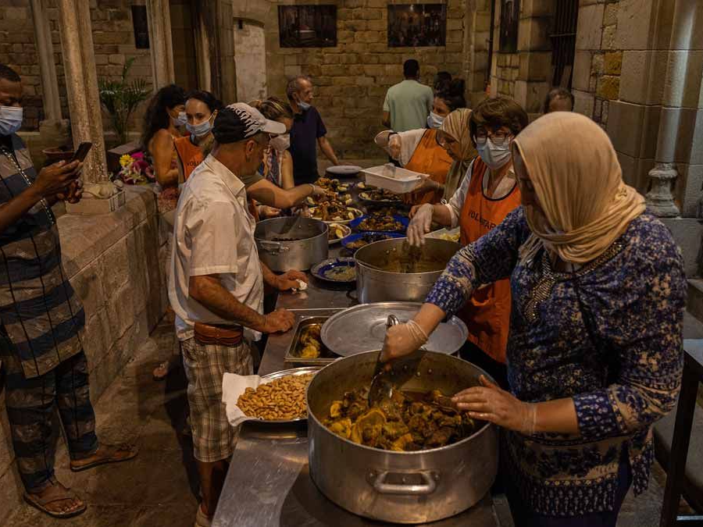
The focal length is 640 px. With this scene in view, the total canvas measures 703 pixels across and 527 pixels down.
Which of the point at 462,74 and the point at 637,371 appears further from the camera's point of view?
the point at 462,74

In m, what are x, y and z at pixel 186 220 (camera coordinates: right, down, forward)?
(-0.61, -0.16, 2.38)

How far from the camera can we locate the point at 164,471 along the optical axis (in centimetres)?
358

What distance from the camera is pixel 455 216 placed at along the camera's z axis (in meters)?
2.99

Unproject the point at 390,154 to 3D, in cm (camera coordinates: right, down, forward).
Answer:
(33, -90, 526)

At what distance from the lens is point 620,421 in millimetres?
1409

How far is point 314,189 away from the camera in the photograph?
3708 mm

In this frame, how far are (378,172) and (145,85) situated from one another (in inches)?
327

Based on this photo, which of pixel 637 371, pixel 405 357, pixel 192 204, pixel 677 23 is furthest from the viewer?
pixel 677 23

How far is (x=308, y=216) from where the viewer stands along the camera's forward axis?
398 centimetres

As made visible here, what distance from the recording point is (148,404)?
13.9ft

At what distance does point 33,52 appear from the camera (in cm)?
1227

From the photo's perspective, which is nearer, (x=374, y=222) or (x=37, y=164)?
(x=374, y=222)

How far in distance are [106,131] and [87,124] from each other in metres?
7.00

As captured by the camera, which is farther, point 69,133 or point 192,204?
point 69,133

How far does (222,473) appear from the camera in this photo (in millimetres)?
2784

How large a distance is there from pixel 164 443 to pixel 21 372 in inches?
43.5

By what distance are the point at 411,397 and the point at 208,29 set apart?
842 cm

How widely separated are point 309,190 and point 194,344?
1.25 meters

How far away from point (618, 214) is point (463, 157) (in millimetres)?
2145

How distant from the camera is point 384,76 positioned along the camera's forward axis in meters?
14.3

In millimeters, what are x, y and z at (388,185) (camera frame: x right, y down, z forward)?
(248, -519, 4230)

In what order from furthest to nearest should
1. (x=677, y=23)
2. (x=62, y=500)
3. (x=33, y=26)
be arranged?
(x=33, y=26) → (x=677, y=23) → (x=62, y=500)
